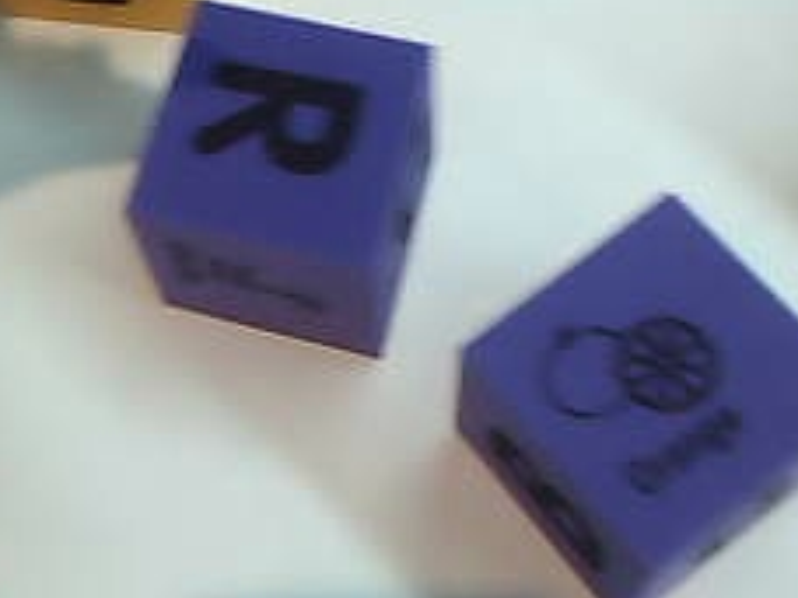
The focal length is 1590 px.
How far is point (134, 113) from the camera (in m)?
0.378
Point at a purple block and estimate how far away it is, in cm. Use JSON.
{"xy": [652, 396], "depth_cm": 28.2}
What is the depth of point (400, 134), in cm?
31.1
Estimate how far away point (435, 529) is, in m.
0.327
